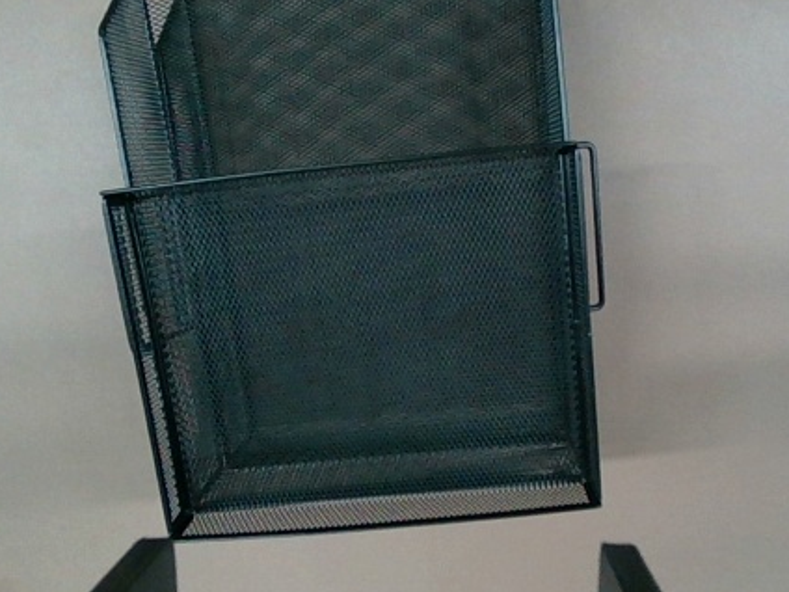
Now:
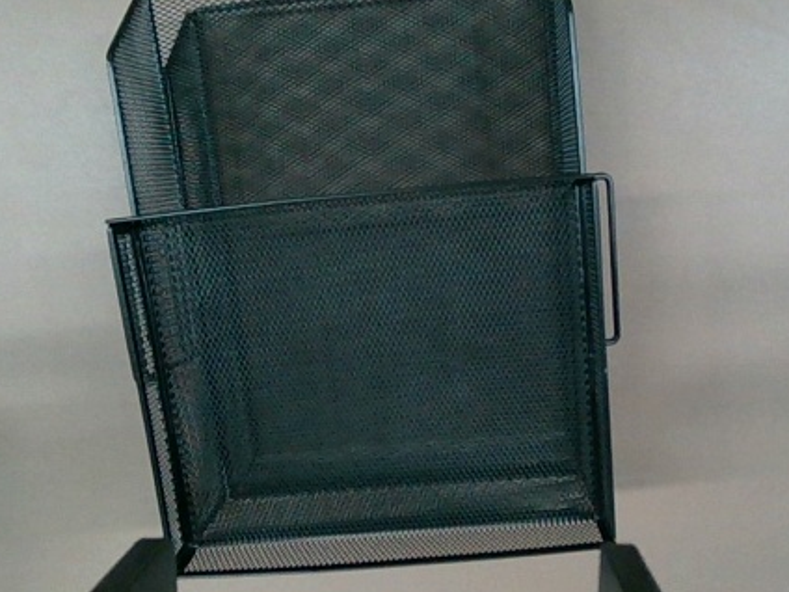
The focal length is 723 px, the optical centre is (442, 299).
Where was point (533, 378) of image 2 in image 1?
[522, 349]
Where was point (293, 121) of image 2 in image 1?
[283, 97]
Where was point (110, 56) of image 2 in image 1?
[102, 32]
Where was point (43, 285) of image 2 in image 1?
[40, 262]
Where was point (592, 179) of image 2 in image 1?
[575, 147]
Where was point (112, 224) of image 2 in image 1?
[106, 195]
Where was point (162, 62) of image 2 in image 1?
[154, 39]
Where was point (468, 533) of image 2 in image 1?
[457, 496]
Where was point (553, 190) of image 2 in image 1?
[537, 159]
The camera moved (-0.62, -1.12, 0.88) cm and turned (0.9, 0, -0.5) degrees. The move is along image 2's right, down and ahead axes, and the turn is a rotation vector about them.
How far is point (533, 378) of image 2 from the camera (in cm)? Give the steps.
Same point in image 1: (522, 349)
Lens distortion: small
With the camera's turn undone = (522, 349) rotated by (-0.9, 0, 0.5) degrees = (522, 361)
Disparity in y = 361 - 378 = -17 px
Pixels from centre = 361 - 299 = 62 px
Depth = (focal length × move down - pixels from centre × move ahead) / disparity = (723 × (-1.12) - 62 × 0.88) / (-17) = (-809.76 - 54.56) / (-17) = -864.32 / (-17) = 50.8 cm
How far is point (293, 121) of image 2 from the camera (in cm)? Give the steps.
Same point in image 1: (283, 97)
Lens distortion: small
With the camera's turn undone = (283, 97) rotated by (-0.9, 0, 0.5) degrees = (285, 108)
Disparity in y = 108 - 121 = -13 px
Pixels from centre = 108 - 299 = -191 px
Depth = (focal length × move down - pixels from centre × move ahead) / disparity = (723 × (-1.12) - (-191) × 0.88) / (-13) = (-809.76 - (-168.08)) / (-13) = -641.68 / (-13) = 49.4 cm
